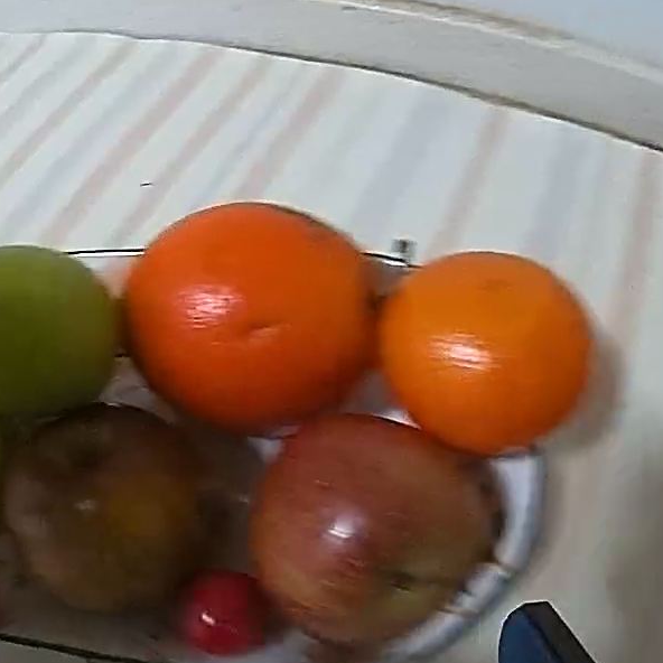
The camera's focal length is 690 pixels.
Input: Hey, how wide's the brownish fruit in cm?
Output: 6.2 cm
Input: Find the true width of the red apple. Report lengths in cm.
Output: 6.5 cm
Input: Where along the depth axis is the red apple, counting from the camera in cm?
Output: 16.9 cm
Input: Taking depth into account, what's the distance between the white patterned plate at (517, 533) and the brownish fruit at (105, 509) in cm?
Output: 12.4 cm
